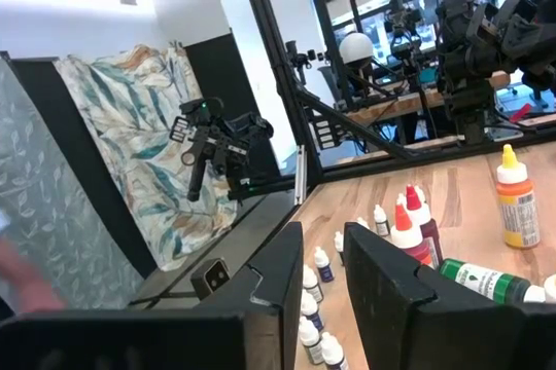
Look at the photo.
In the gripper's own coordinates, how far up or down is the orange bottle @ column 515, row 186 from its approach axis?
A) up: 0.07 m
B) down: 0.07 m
B
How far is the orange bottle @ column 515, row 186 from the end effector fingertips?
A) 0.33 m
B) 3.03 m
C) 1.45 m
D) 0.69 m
A
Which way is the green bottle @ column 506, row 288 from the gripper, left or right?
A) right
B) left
A
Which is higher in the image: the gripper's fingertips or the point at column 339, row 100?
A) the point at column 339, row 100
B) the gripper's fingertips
A
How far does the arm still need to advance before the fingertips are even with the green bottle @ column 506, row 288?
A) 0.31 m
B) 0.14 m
B
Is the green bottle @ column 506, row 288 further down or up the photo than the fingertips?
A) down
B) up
A
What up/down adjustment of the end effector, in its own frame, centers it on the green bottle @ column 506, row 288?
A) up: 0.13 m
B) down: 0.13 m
B
